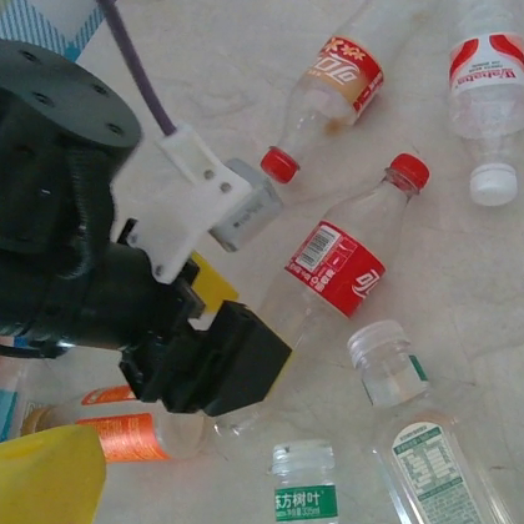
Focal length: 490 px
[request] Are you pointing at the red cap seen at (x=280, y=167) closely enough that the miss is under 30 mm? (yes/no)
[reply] No
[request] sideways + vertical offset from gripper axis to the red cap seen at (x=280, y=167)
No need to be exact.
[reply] Left 42 mm / down 38 mm
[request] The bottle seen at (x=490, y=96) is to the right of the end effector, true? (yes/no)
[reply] Yes
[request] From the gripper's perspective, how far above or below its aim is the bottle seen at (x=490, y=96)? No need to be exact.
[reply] Up 26 mm
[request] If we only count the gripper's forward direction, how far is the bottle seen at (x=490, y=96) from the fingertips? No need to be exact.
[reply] ~298 mm
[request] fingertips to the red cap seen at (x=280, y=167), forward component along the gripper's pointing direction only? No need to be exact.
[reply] ~339 mm
